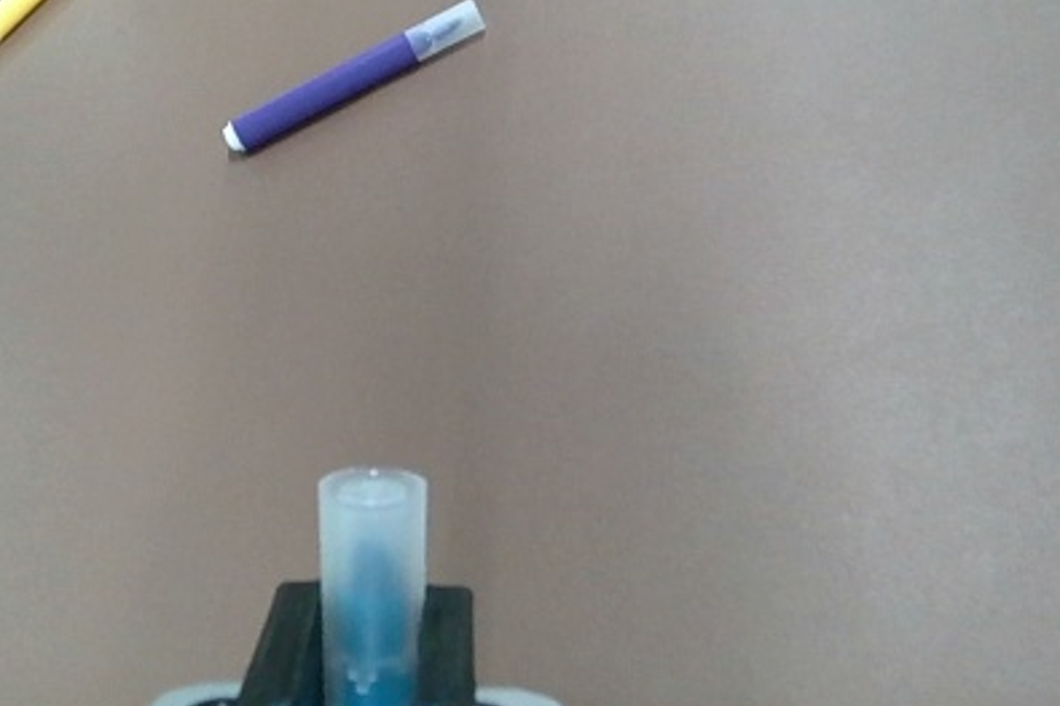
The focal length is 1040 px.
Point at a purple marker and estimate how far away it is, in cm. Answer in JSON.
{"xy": [452, 28], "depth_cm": 48.2}
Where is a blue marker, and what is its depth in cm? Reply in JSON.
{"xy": [368, 506], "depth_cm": 14.2}
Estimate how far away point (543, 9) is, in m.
0.481
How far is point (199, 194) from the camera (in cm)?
48.4
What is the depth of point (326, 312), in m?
0.424
